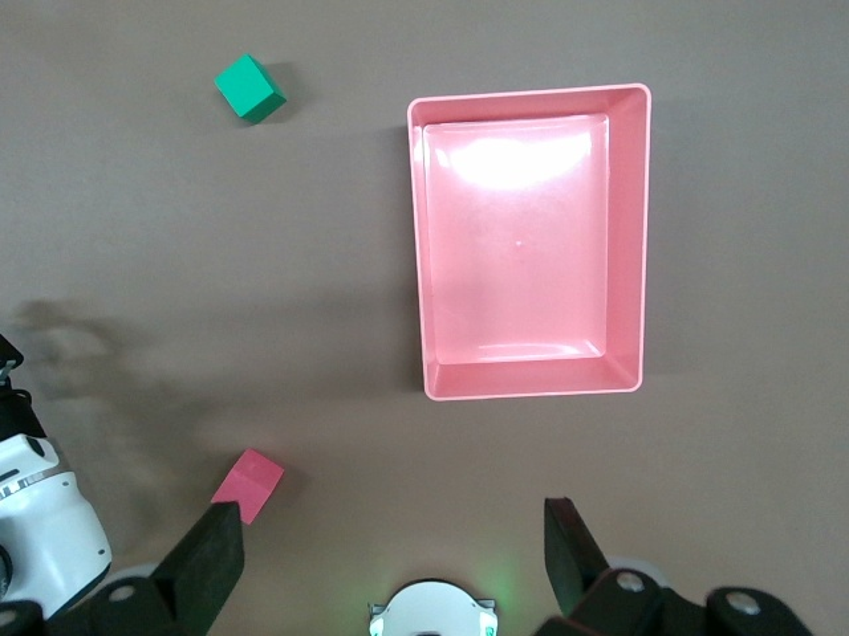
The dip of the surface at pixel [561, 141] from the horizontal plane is 1 degree.
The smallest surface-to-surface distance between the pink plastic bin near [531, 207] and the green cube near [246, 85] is 0.147 m.
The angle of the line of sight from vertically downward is 13 degrees.
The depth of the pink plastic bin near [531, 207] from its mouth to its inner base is 0.094 m.
